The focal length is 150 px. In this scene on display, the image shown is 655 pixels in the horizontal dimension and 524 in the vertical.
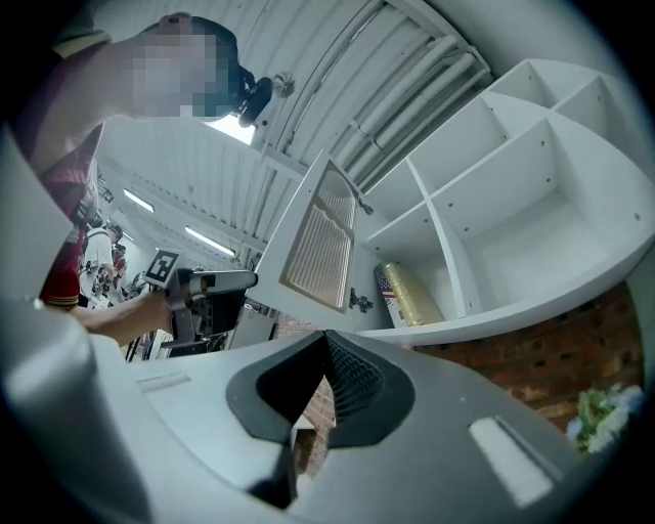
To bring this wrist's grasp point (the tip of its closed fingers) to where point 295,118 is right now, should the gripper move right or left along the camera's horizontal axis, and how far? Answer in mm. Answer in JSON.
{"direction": "left", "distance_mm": 315}

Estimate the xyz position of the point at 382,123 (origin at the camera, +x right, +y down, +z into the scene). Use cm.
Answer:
(40.1, -101.5, 90.0)

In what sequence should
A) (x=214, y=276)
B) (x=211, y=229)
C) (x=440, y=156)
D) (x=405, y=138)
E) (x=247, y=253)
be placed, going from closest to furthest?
(x=214, y=276)
(x=440, y=156)
(x=405, y=138)
(x=211, y=229)
(x=247, y=253)

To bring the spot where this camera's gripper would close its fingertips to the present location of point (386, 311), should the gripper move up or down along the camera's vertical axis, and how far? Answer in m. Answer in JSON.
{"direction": "down", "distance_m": 0.126}

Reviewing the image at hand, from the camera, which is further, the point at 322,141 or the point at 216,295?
the point at 322,141

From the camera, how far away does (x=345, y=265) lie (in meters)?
0.463

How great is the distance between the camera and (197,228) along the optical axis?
114.67 inches

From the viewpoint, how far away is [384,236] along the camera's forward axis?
1.673ft

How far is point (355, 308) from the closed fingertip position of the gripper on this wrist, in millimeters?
350

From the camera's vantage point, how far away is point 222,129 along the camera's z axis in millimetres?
988

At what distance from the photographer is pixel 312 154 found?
4.861 ft

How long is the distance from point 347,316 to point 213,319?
316 mm

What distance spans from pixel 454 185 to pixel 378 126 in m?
1.001

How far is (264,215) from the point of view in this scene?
2397mm

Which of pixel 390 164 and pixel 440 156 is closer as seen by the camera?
pixel 440 156

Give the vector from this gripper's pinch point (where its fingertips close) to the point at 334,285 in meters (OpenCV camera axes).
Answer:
(0.022, 0.017, 0.307)

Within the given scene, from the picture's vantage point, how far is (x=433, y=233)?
0.447 m

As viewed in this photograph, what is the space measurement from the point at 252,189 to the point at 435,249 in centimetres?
230.7

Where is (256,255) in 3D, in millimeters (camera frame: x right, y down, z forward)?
(-1727, -92, 3511)

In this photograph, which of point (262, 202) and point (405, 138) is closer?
point (405, 138)

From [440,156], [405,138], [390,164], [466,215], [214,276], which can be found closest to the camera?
[214,276]

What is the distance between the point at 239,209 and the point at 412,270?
2.702 m

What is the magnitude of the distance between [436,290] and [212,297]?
0.628 m

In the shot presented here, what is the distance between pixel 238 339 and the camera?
1820 mm

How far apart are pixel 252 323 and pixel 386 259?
2.145m

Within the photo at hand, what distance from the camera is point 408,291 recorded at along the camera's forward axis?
393 mm

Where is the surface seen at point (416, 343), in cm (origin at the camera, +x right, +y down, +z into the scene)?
(27.3, 26.2, 41.0)
